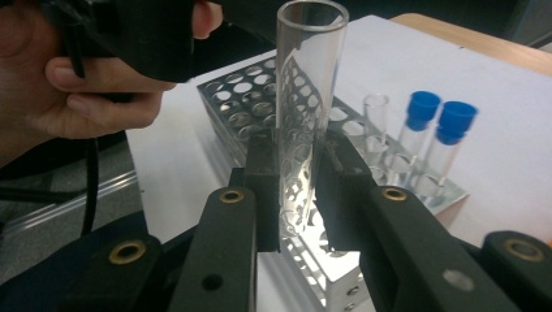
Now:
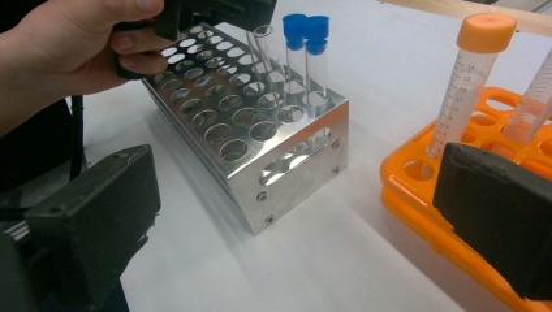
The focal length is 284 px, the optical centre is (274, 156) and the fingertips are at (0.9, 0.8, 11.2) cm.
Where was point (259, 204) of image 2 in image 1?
[347, 298]
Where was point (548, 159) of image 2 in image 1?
out of view
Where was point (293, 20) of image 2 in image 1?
[424, 99]
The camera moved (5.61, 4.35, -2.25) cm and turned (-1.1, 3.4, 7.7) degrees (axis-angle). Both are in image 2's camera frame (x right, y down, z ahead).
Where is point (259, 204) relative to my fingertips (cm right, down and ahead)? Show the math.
Match in image 1: (347, 298)
Lens distortion: small
Corrected for the turn = (347, 298) rotated by (1.1, -3.4, -7.7) degrees = (346, 280)
Shift in x = 346 - 259 = 87 px
Pixels from centre = 346 - 274 = 72 px
Depth = (focal length * move right - pixels from centre * move ahead) / shift = (284 * 5.61 - 72 * (-2.25)) / 87 = (1593.24 - (-162)) / 87 = 1755.24 / 87 = 20.2 cm
Right of the camera = (x - centre x) * depth / focal length = (259 - 274) * 20.2 / 284 = -1.1 cm
Down from the camera = (y - centre y) * depth / focal length = (204 - 156) * 20.2 / 284 = 3.4 cm
From the fingertips = (right, down, depth) - fingertips = (-1.1, 3.4, 20.2) - (0.9, 0.8, 11.2) = (-2.0, 2.6, 9.0) cm
Between the fingers? no
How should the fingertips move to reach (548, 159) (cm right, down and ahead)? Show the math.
Match in image 1: out of view, so can't triangulate
Depth by eye: about 16.4 cm
Right of the camera: about 16.0 cm
Down from the camera: about 0.1 cm
From the fingertips = (right, down, depth) - fingertips = (16.0, 0.1, 16.4) - (0.9, 0.8, 11.2) = (15.1, -0.7, 5.2) cm
Between the fingers? no
